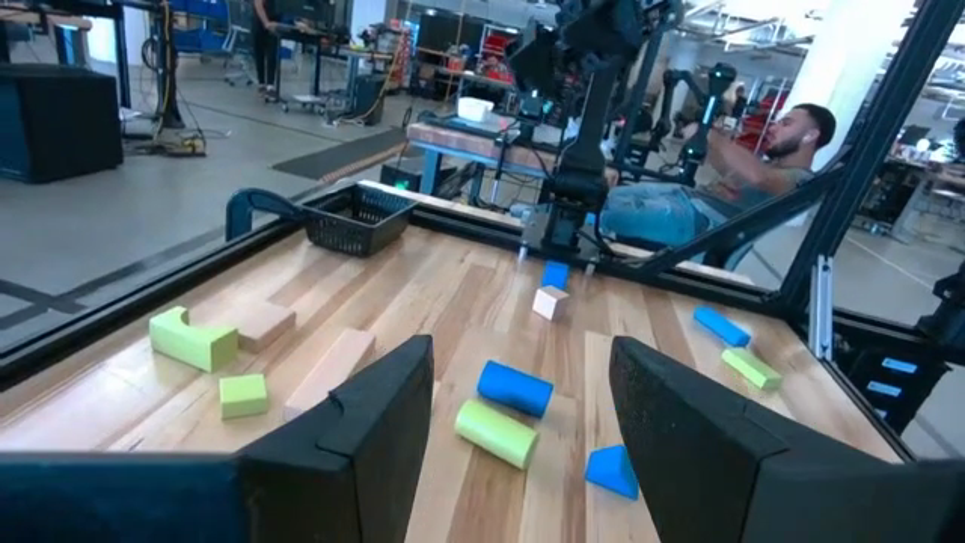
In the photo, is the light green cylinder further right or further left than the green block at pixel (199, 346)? Right
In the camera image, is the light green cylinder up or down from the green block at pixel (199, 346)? Down
